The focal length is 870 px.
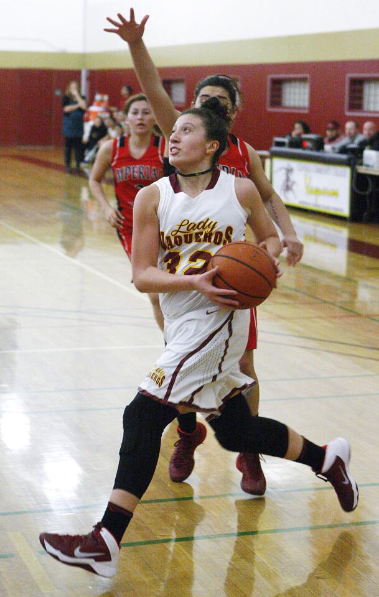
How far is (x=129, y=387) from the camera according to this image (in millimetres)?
4895

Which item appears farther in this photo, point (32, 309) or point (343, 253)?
point (343, 253)

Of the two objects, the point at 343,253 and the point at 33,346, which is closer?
the point at 33,346

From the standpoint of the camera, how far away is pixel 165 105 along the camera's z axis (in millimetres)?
3812

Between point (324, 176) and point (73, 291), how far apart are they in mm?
6274

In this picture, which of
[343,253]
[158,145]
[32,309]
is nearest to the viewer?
[158,145]

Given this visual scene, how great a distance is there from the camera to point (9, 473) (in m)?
3.67

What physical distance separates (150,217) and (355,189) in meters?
9.56

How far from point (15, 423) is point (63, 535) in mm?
1580

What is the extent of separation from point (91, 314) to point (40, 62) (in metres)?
20.2

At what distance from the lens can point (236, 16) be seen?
1850 centimetres

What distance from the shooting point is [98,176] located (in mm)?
5562

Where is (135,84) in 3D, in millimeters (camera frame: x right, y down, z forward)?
(-1453, -5753, 23281)

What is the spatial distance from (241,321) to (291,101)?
601 inches

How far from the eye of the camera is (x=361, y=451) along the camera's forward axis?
4020mm

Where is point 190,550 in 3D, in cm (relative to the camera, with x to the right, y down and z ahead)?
(0, 88, 302)

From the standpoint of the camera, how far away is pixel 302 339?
609 cm

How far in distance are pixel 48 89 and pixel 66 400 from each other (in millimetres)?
22283

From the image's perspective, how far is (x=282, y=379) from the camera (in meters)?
5.13

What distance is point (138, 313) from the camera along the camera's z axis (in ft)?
22.1

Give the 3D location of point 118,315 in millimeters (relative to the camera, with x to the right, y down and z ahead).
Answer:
(-542, 131, 6633)

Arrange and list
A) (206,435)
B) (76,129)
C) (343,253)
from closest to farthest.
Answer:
(206,435) → (343,253) → (76,129)

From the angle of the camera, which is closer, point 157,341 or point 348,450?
point 348,450
